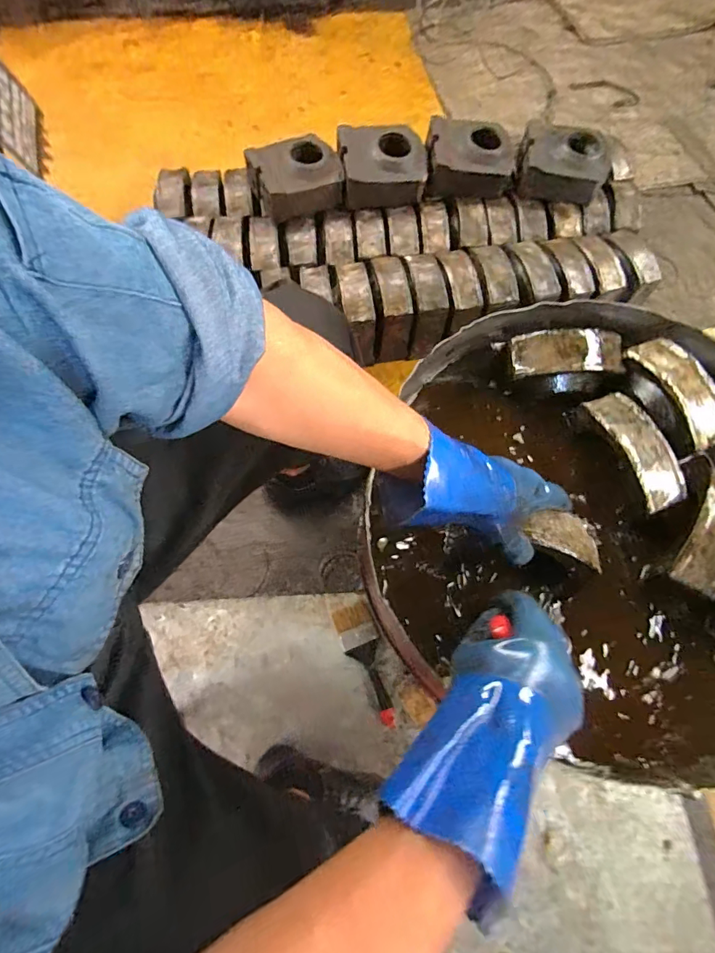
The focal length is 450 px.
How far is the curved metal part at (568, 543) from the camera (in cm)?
51.2
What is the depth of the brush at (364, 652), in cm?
79.2
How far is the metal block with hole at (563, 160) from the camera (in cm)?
102.3
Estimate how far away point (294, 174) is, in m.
0.954
